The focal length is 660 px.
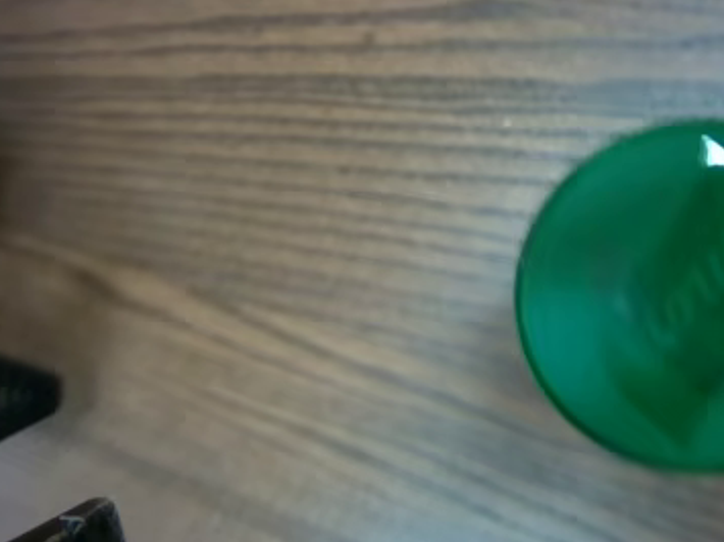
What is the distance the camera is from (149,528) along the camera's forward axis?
275mm

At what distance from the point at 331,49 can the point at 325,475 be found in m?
0.151

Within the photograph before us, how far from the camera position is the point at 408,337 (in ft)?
0.742

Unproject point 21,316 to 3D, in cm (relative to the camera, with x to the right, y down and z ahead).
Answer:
(-14.3, 2.0, 29.7)

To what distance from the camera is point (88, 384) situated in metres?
0.284

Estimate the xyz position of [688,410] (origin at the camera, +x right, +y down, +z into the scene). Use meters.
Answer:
(0.060, 0.026, 0.115)

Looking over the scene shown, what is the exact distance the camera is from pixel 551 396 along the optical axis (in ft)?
0.410

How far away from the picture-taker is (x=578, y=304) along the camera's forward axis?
122 mm

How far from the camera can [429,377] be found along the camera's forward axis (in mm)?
224

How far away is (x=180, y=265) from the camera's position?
0.861 ft

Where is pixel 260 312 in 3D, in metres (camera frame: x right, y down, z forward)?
(-0.036, 0.016, 0.249)

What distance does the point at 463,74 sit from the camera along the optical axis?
0.215 meters

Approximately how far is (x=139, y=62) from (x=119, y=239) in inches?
2.71

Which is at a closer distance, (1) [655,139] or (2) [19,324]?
(1) [655,139]

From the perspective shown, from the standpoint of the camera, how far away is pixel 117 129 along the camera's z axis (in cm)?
27.3

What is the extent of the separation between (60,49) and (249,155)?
0.098 metres

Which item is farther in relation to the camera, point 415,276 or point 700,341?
point 415,276

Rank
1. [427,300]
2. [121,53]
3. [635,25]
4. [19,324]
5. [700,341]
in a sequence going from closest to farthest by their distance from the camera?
[700,341] → [635,25] → [427,300] → [121,53] → [19,324]

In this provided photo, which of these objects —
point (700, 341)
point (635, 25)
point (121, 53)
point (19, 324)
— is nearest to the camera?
point (700, 341)

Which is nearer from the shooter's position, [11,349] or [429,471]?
[429,471]

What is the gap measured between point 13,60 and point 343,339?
18.5cm

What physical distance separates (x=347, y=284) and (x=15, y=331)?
0.157m

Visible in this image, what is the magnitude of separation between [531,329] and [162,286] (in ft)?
0.585
